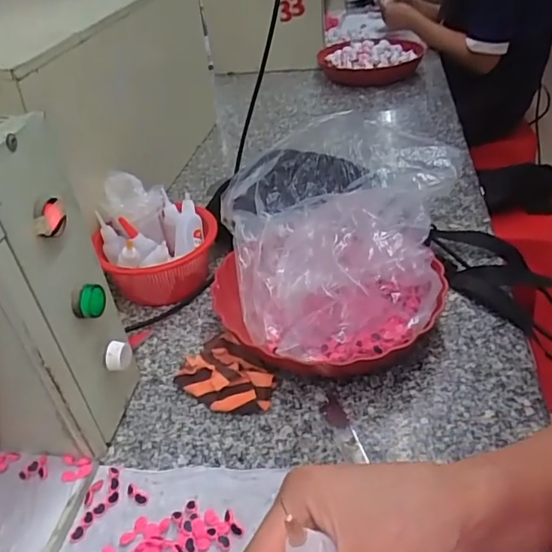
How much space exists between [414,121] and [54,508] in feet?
2.911

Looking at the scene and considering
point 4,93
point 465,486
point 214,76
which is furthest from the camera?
point 214,76

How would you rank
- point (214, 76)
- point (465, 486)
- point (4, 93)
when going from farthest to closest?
point (214, 76), point (4, 93), point (465, 486)

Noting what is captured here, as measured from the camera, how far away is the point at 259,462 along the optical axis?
1.520 ft

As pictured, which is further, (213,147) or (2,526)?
(213,147)

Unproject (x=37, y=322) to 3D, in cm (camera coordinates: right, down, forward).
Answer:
(-16.9, 3.3, 37.9)

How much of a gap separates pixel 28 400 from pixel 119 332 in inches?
3.74

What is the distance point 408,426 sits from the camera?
1.567ft

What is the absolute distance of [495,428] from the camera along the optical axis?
18.47 inches

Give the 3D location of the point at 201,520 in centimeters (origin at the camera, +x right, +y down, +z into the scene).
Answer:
(-5.8, 19.2, 42.1)

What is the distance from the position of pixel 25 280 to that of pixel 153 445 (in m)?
0.205

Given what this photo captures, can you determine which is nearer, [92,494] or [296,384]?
[92,494]

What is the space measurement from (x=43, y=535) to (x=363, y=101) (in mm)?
1000

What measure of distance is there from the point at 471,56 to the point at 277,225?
1002mm

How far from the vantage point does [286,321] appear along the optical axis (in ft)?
1.831

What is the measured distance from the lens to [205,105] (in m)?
1.253

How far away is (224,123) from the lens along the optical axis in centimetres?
112.1

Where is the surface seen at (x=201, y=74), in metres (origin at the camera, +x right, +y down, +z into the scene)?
(-0.164, -0.440, 1.168)

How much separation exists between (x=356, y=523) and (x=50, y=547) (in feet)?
0.986

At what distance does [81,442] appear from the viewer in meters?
0.449

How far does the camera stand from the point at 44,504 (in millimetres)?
425

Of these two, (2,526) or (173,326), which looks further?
(173,326)

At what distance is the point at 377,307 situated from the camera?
53.2 centimetres
